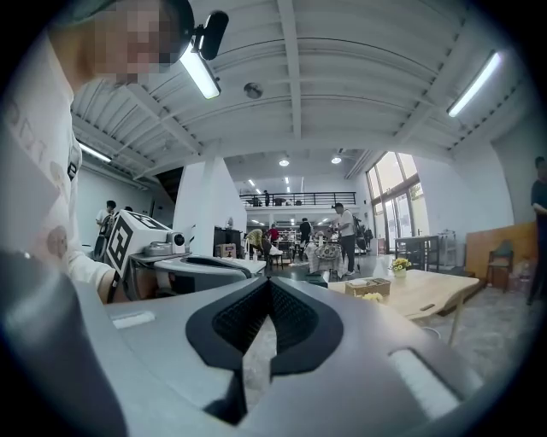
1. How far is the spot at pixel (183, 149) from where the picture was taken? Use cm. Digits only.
224.0
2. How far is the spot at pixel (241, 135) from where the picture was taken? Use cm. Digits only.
203.3
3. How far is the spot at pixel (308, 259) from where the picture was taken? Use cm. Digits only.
252.8
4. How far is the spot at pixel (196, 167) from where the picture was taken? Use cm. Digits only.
257.3
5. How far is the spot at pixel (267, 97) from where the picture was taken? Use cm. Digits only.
133.8
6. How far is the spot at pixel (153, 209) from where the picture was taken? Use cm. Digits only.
372.4
